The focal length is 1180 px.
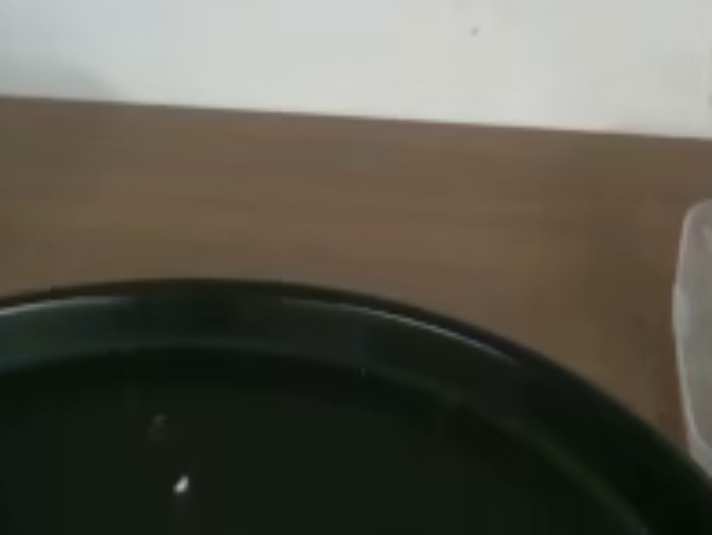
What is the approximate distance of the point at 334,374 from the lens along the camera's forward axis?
42.5 cm

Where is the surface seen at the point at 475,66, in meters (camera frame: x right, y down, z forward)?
(0.063, -0.106, 0.618)

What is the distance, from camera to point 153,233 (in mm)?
531

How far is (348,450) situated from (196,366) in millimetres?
76

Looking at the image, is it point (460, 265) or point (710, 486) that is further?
point (460, 265)

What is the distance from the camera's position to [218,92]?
65.6cm

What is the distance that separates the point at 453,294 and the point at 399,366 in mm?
67

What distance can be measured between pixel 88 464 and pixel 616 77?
13.92 inches

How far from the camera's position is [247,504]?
364mm

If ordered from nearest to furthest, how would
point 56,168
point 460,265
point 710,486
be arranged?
point 710,486
point 460,265
point 56,168

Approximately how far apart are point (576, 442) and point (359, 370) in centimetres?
8.7

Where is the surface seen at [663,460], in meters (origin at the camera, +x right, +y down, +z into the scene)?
(0.094, 0.059, 0.355)

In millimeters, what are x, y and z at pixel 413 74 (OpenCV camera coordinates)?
(31, -104, 627)

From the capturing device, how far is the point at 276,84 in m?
0.646

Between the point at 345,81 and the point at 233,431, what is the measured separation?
0.290 meters

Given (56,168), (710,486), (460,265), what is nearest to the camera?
(710,486)

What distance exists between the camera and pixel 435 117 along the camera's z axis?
0.637 meters

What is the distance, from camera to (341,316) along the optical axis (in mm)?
432

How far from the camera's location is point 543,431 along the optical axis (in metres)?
0.387

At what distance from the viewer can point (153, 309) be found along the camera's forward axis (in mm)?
448

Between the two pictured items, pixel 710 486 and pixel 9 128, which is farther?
pixel 9 128

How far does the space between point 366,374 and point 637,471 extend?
10.7 centimetres
